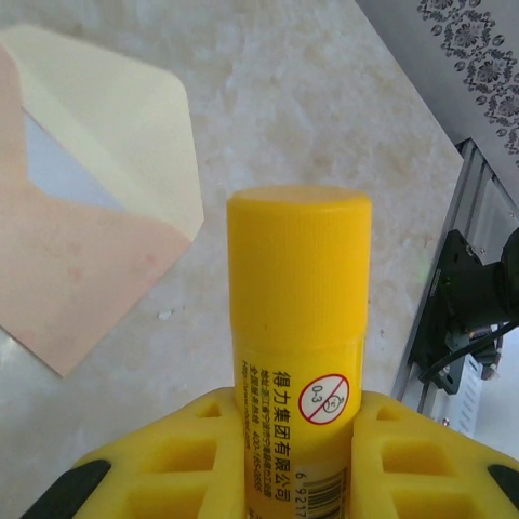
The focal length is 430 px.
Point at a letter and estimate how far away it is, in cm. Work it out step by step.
Pixel: (61, 174)
Endpoints: (44, 192), (75, 159)
Apparent size = √((75 - 44)² + (192 - 159)²) = 45 px
True size ≈ 2.6 cm
Distance from the camera = focal length · true size / apparent size = 430 · 2.6 / 45 = 24.8 cm
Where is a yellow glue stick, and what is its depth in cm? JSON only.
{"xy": [300, 292], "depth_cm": 7.0}
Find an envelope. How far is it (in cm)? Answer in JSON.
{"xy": [42, 270], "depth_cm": 21.8}
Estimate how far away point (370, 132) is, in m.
0.472
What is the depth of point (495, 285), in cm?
41.3
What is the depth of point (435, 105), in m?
0.647
